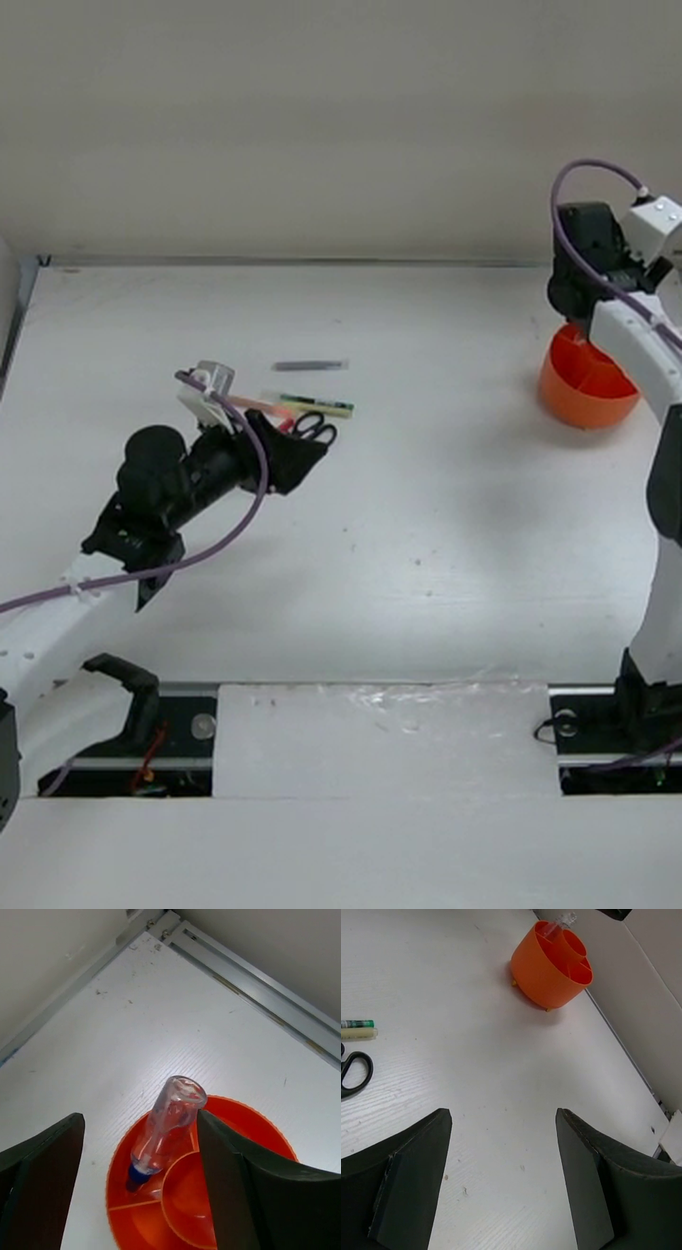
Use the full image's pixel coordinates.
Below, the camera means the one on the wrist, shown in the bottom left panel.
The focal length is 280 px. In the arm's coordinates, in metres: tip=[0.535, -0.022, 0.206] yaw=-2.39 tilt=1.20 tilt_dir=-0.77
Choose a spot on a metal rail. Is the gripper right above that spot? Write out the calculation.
Metal rail: pixel (262, 987)
Where the gripper would land: (152, 1134)
Error right in the image ≈ 0.136 m
Error up in the image ≈ 0.208 m
Image right, in the arm's axes = (cos(yaw), sin(yaw)) = (cos(-2.39), sin(-2.39)) = (-0.731, -0.683)
Image up, in the arm's axes = (-sin(yaw), cos(yaw)) = (0.683, -0.731)
Move = error right × image right + error up × image up = 0.136 × (-0.731, -0.683) + 0.208 × (0.683, -0.731) = (0.043, -0.245) m
Goal = tip + move = (0.535, -0.022) + (0.043, -0.245) = (0.578, -0.267) m
Length of the move = √(0.043² + (-0.245)²) = 0.249 m
Lined up (within 0.02 m)? 0.249 ≥ 0.02, so no
